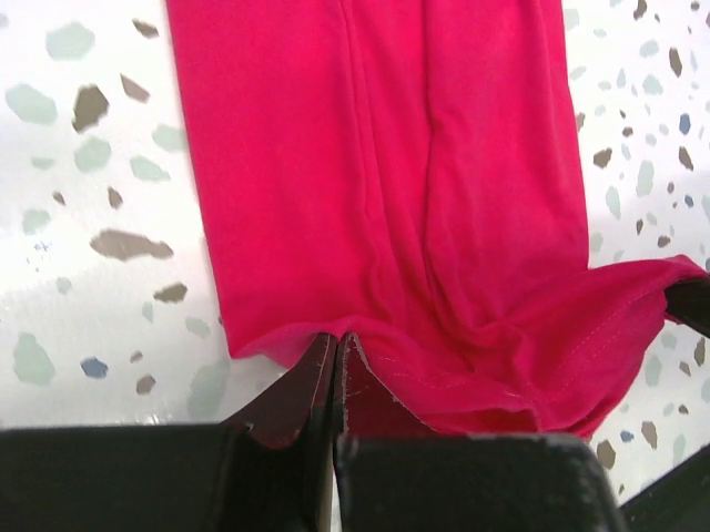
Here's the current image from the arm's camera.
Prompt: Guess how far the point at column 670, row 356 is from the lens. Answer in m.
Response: 0.294

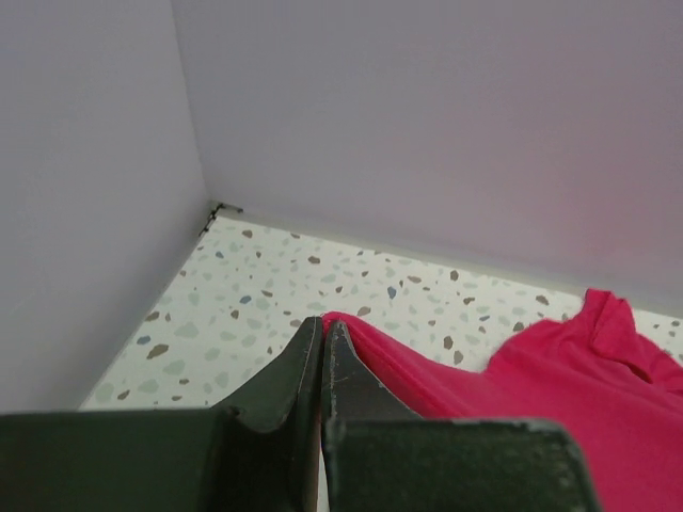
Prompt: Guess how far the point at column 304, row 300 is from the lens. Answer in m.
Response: 0.561

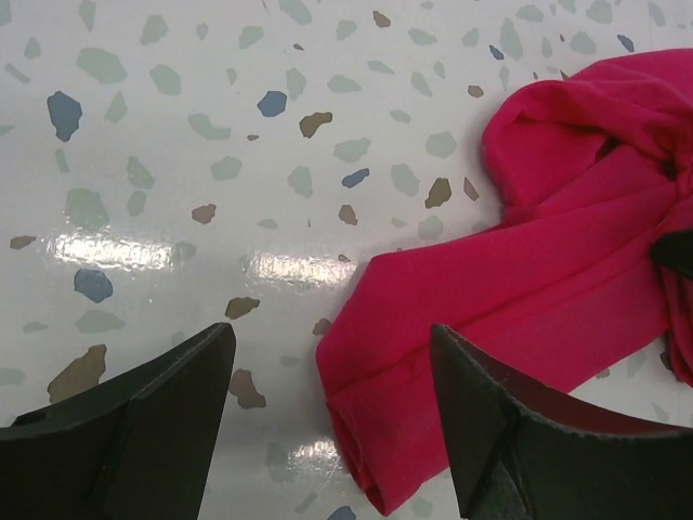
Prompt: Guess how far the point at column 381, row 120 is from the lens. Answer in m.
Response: 0.219

